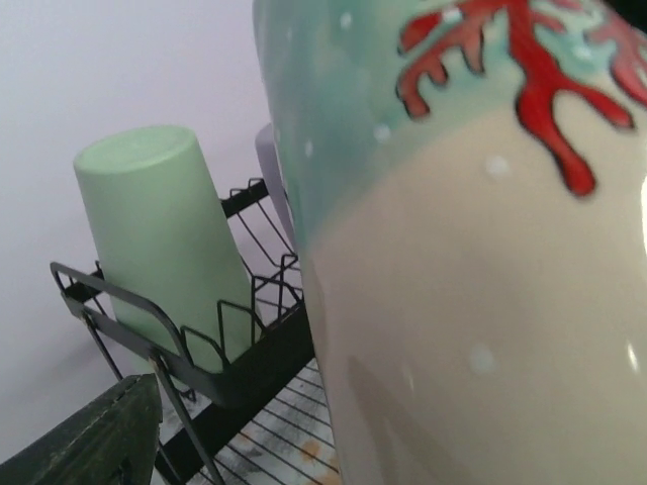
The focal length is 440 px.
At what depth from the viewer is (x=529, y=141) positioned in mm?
63

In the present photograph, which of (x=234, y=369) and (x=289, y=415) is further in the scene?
(x=289, y=415)

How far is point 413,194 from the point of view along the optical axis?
2.81 inches

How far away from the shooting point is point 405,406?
2.68 inches

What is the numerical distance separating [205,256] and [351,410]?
155 millimetres

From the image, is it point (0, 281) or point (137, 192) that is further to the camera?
point (0, 281)

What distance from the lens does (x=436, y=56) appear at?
77mm

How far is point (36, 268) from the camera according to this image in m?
0.417

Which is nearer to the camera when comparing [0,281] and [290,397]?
[0,281]

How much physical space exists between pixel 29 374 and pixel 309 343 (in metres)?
0.377

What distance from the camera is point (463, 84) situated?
7.2 centimetres

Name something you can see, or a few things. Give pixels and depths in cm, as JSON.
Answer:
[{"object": "mug", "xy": [513, 302], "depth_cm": 5.9}, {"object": "rack", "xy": [239, 379], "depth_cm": 17.6}]

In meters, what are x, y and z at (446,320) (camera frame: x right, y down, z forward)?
(0.017, 0.011, 0.064)

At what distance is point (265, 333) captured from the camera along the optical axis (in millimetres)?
191

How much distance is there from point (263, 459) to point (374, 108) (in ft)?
1.424

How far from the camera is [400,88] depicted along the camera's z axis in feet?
0.257

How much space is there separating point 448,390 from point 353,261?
25mm

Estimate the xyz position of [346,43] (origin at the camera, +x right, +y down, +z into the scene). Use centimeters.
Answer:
(0.5, -4.1, 9.0)
